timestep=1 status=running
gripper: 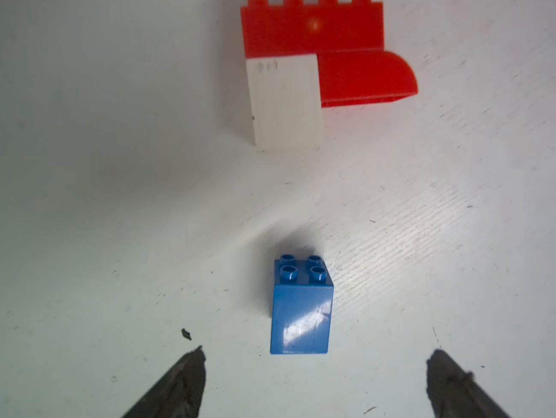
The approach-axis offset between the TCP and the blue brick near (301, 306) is 5 centimetres.
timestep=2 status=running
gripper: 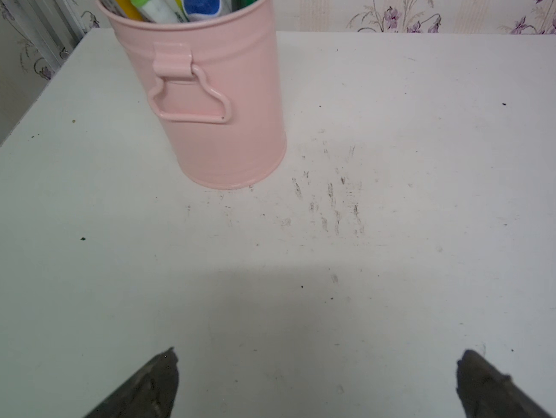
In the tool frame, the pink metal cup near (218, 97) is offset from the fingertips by 6 centimetres left, 7 centimetres up and 11 centimetres forward.
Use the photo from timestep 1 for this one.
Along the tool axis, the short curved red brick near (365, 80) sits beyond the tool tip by 8 centimetres.
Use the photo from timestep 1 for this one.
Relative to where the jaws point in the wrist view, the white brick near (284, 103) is 7 centimetres up.
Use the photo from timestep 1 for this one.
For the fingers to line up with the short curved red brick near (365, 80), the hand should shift 2 centimetres right.
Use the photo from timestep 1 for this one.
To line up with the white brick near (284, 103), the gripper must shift left.
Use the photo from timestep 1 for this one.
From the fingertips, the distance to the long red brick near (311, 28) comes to 13 centimetres.
